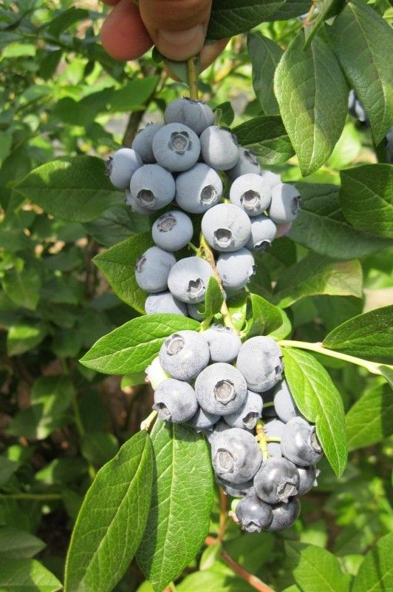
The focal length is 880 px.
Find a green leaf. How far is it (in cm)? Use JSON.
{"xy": [311, 100], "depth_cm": 28.1}
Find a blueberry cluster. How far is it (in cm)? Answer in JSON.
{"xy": [199, 192], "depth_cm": 27.7}
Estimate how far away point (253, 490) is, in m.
0.264
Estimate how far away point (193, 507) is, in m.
0.282
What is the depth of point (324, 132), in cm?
28.0
